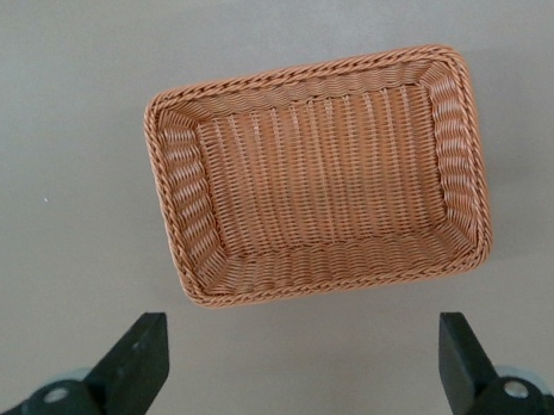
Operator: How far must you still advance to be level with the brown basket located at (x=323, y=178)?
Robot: roughly 15.0 inches
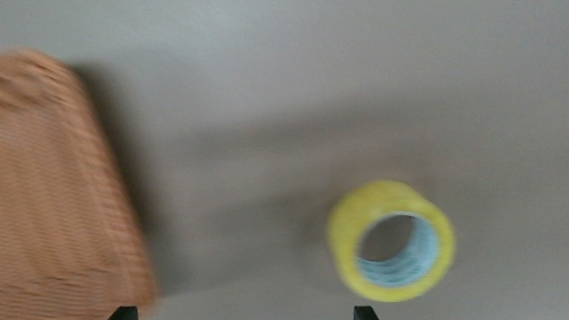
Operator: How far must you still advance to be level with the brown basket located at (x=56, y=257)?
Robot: roughly 7.8 inches
